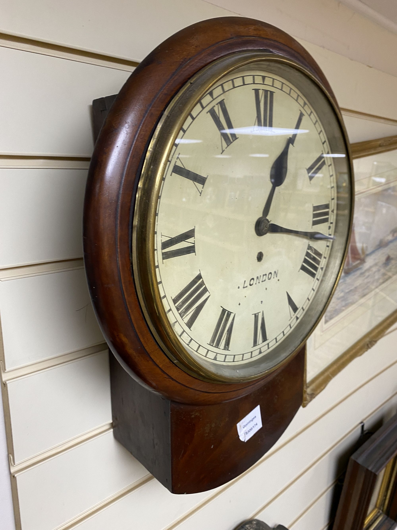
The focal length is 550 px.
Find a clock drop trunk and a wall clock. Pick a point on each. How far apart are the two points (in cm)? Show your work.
Clock drop trunk: at (200, 428), depth ≈ 60.9 cm
Wall clock: at (214, 242), depth ≈ 56.3 cm
Gap in the image plane ≈ 20.4 cm
Depth gap = 60.9 − 56.3 = 4.6 cm
Straight-line distance = √(gap in the image plane² + depth gap²) = √(20.4² + 4.6²) = 20.9 cm
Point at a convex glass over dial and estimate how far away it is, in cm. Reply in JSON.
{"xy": [241, 218], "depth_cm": 58.6}
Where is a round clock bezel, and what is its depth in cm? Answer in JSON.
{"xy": [150, 210], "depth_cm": 48.6}
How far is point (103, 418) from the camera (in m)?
0.668
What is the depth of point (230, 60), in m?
0.511
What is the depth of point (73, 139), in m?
0.586
